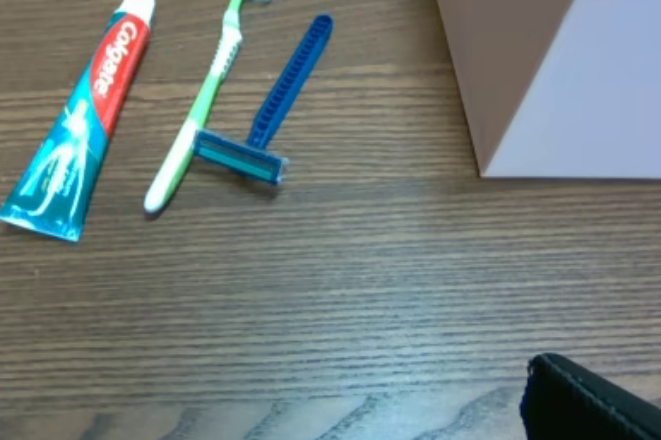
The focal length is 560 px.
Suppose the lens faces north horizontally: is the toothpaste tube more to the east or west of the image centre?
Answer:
west
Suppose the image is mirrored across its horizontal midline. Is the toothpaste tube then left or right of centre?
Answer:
left
